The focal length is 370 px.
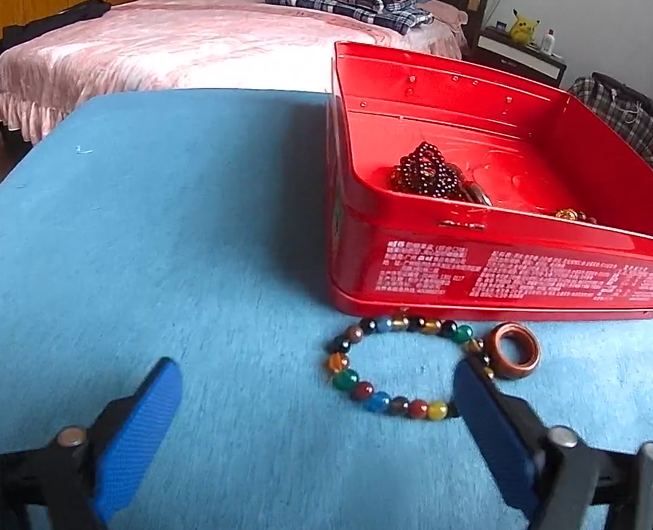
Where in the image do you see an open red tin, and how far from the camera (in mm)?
[496,273], 143 mm

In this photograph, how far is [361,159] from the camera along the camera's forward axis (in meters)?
0.260

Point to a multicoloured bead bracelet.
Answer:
(391, 366)

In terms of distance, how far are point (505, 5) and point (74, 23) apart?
227.4 centimetres

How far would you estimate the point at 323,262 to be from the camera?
185 mm

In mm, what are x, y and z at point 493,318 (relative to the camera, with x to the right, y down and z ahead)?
(82, 27, 168)

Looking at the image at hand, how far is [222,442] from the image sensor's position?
119mm

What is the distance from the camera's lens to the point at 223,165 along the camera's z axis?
237 mm

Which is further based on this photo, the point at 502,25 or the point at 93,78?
the point at 502,25

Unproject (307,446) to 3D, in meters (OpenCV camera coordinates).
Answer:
(-0.006, 0.066, 0.122)

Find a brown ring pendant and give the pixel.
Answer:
(514, 351)

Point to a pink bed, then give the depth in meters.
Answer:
(196, 47), 0.605 meters

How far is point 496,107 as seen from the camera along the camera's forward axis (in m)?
0.306

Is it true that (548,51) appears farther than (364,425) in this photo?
Yes

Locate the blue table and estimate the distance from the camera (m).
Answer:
[196,256], 0.178 m

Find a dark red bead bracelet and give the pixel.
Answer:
(427, 170)

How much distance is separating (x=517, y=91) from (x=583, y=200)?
120mm

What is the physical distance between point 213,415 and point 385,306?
0.275 feet

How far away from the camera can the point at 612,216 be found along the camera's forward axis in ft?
0.781

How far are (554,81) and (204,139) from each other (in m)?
1.909

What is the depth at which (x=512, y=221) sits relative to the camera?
12.2cm

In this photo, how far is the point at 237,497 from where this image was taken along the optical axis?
0.346 feet

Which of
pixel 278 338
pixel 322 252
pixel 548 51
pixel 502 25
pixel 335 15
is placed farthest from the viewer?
pixel 502 25
